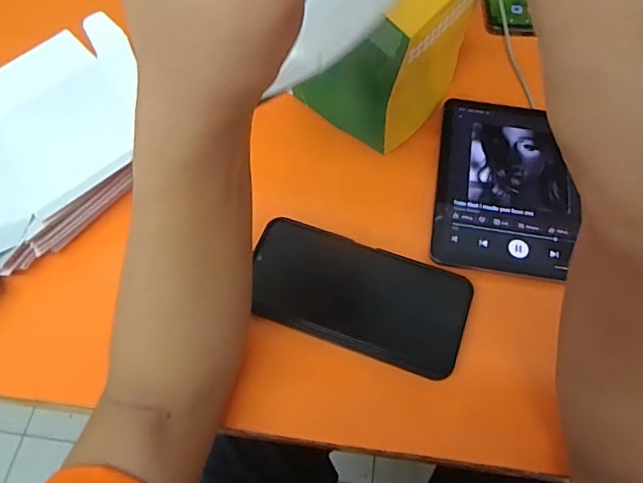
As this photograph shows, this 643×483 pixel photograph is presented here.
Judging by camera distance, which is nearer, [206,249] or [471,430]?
[206,249]

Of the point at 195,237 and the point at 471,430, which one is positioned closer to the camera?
the point at 195,237

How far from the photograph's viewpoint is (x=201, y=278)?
0.23 metres

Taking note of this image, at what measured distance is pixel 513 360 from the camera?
1.148 feet

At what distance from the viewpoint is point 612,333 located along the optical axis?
0.19 metres

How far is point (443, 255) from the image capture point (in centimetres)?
38.2

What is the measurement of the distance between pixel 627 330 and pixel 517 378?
178 mm

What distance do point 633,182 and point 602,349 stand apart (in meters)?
0.10

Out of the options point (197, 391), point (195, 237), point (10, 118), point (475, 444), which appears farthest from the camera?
point (10, 118)

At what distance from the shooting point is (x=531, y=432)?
33.5 centimetres

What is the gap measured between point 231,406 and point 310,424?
0.195 feet

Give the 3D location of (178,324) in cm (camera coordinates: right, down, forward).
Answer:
(-7.2, 4.2, 25.8)

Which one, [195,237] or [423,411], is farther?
[423,411]

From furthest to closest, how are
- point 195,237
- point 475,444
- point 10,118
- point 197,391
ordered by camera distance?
point 10,118, point 475,444, point 197,391, point 195,237

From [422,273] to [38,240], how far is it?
29.4 centimetres

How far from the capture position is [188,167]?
0.18 meters

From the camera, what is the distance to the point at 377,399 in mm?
372

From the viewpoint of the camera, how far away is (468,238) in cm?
38.6

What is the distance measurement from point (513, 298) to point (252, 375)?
19.6cm

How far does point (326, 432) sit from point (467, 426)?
0.10 meters

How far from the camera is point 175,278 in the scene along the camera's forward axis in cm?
22.9

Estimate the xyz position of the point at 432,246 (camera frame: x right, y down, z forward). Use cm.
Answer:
(8.7, 0.4, 38.6)

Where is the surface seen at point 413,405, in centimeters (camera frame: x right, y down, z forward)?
(6.8, 12.0, 36.8)
